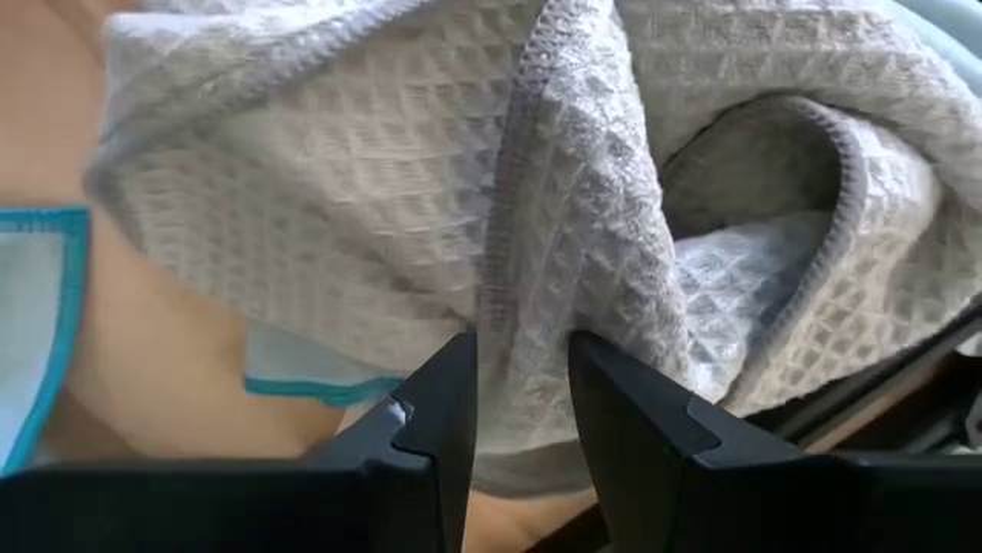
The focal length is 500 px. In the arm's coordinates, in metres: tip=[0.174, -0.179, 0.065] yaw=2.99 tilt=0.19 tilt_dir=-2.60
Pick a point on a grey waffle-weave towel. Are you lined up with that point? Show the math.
Grey waffle-weave towel: at (672, 174)
Spot straight below the gripper: (535, 355)
Error right in the image ≈ 0.036 m
Error up in the image ≈ 0.039 m
Image right, in the arm's axes = (cos(yaw), sin(yaw)) = (cos(2.99), sin(2.99)) = (-0.989, 0.151)
Image up, in the arm's axes = (-sin(yaw), cos(yaw)) = (-0.151, -0.989)
Move = error right · image right + error up · image up = 0.036 · (-0.989, 0.151) + 0.039 · (-0.151, -0.989) = (-0.041, -0.033) m
New position = tip + move = (0.174, -0.179) + (-0.041, -0.033) = (0.133, -0.212) m
Length of the move = √((-0.041)² + (-0.033)²) = 0.053 m
Lined up (within 0.02 m)? 0.053 ≥ 0.02, so no
